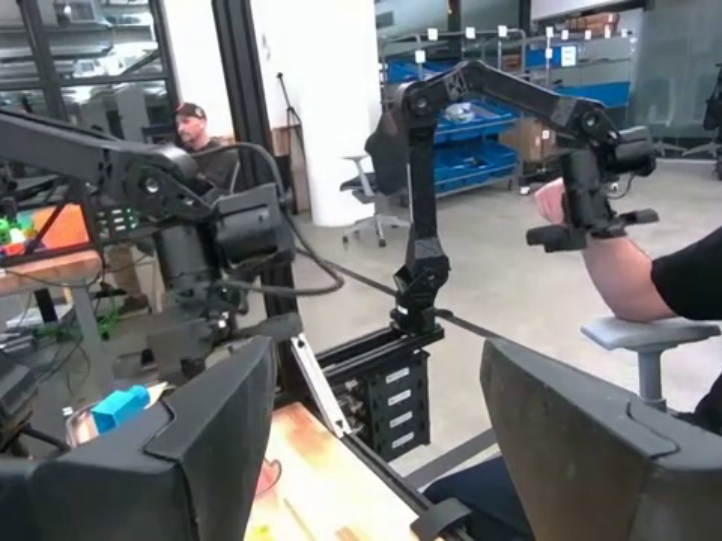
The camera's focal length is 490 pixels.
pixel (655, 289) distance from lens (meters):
0.8
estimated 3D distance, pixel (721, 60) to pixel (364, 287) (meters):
4.6
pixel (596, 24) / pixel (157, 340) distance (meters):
6.1
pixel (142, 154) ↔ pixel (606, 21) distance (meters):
6.1
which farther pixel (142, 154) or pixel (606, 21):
pixel (606, 21)
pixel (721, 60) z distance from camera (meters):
5.0
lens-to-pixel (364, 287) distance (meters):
3.3
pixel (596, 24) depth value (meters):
5.2
